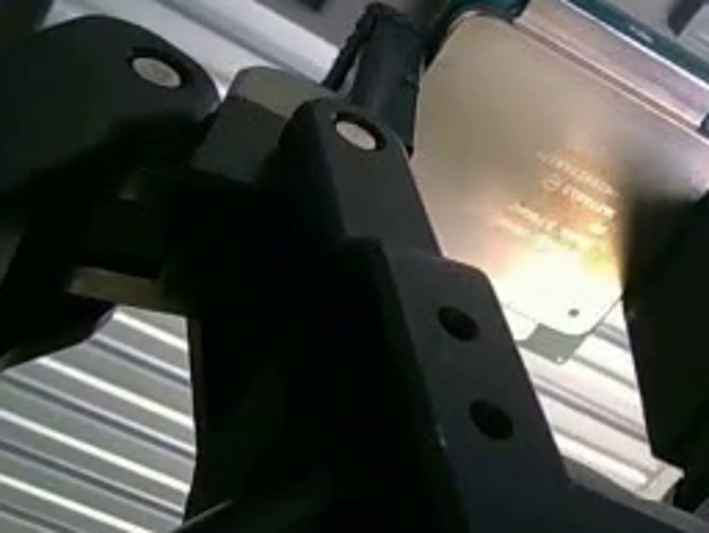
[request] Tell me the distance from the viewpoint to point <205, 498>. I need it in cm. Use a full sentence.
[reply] In this image, the depth of point <205, 498> is roughly 9.7 centimeters.
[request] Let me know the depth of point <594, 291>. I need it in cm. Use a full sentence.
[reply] The camera is separated from point <594, 291> by 14.6 centimeters.
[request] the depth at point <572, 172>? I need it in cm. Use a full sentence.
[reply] Point <572, 172> is at a depth of 13.5 centimeters.
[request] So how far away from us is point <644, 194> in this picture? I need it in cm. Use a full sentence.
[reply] The depth at point <644, 194> is 13.6 centimeters.
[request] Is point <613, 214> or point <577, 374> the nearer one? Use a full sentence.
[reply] Point <613, 214> and point <577, 374> differ in depth, and the closer of them is point <613, 214>.
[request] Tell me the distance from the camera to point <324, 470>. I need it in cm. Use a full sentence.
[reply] Along the camera's viewing axis, point <324, 470> is 8.2 centimeters out.
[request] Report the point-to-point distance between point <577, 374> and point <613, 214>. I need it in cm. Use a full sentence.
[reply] The estimated distance from point <613, 214> to point <577, 374> is 34.7 centimeters.
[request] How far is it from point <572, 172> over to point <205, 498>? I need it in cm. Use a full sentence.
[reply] The straight-line distance between point <572, 172> and point <205, 498> is 6.3 centimeters.
